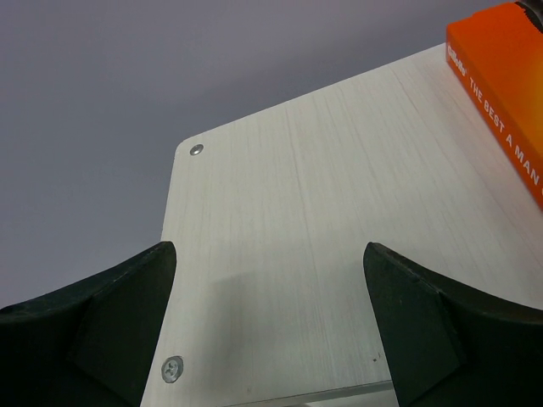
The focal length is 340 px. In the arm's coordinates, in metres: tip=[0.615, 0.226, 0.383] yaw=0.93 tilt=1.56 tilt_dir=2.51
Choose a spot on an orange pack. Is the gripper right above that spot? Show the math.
Orange pack: pixel (495, 47)
Where the gripper would land: (285, 271)
Gap right in the image ≈ 0.130 m
Gap up in the image ≈ 0.096 m
Image right, in the arm's axes = (cos(yaw), sin(yaw)) = (cos(0.93), sin(0.93)) = (0.598, 0.802)
Image up, in the arm's axes = (-sin(yaw), cos(yaw)) = (-0.802, 0.598)
Move = gap right × image right + gap up × image up = 0.130 × (0.598, 0.802) + 0.096 × (-0.802, 0.598) = (0.001, 0.162) m
Goal = tip + move = (0.615, 0.226) + (0.001, 0.162) = (0.616, 0.388) m
Distance to move = √(0.001² + 0.162²) = 0.162 m
Lined up (within 0.02 m)? 0.162 ≥ 0.02, so no
